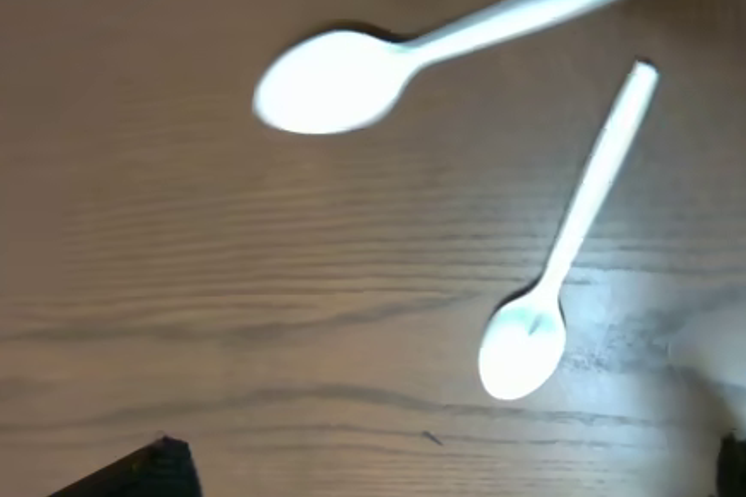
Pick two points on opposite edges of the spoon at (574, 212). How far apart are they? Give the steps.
Actual size ≈ 16.7 cm
Edges: (501, 398), (634, 65)
Size in pixels = √((634 - 501)² + (398 - 65)²) = 359 px
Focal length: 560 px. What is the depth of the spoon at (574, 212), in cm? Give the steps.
Depth = focal length × actual size / size in pixels = 560 × 16.7 / 359 = 26.1 cm
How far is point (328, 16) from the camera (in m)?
0.244
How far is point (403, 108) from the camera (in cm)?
25.0
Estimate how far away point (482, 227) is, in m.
0.260
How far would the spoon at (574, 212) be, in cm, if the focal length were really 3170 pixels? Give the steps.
Depth = focal length × actual size / size in pixels = 3170 × 16.7 / 359 = 147.5 cm
